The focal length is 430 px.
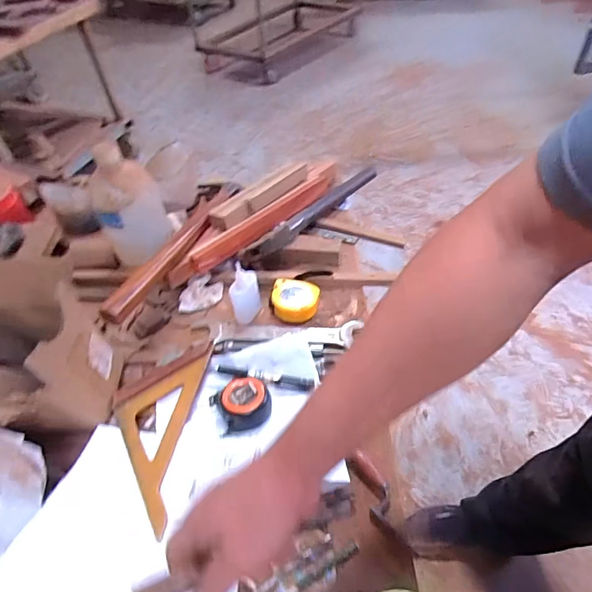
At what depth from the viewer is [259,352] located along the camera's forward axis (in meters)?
0.56

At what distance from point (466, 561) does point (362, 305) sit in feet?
2.48

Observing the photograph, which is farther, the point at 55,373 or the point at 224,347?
the point at 224,347

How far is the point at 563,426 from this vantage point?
1174 mm

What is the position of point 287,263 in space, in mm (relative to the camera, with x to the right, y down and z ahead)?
(-14, -56, 726)

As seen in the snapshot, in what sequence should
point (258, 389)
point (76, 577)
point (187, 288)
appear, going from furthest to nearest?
point (187, 288)
point (258, 389)
point (76, 577)

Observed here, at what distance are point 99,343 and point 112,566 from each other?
23.2 cm

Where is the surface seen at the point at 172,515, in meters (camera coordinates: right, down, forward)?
(-0.131, 0.232, 0.457)

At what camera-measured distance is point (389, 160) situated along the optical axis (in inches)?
81.87

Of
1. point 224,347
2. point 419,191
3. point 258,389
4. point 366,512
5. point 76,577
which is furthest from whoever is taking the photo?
point 419,191

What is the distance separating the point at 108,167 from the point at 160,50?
227.4 cm

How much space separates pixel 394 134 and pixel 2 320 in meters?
2.13

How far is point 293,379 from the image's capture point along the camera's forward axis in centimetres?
54.8

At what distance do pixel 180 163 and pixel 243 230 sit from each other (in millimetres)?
239

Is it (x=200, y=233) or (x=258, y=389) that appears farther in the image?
(x=200, y=233)

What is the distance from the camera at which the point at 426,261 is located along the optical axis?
30.7cm

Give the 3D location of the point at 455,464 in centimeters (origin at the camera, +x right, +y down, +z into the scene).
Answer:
(42.6, 45.1, 115.6)

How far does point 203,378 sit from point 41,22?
1501 mm

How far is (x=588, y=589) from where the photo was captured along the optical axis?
96.0 cm

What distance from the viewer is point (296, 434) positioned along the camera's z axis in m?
0.30

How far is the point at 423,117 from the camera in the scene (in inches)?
91.60

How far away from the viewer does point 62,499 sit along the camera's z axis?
1.400 feet

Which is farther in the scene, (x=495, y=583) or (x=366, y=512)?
(x=495, y=583)
